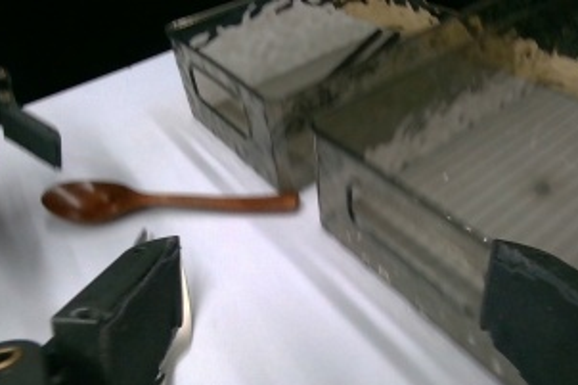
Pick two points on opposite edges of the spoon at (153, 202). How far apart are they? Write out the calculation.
Actual size ≈ 18.0 cm
Opposite edges: (43, 202), (299, 202)
Size in pixels = 299 - 43 = 256 px
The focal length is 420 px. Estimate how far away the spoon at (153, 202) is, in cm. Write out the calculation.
Distance = focal length * actual size / size in pixels = 420 * 18.0 / 256 = 29.5 cm
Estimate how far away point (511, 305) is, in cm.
8.8
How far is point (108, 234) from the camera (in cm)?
28.7
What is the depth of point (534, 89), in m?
0.346
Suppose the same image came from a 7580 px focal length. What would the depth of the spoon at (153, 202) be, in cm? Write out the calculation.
Distance = focal length * actual size / size in pixels = 7580 * 18.0 / 256 = 533.0 cm
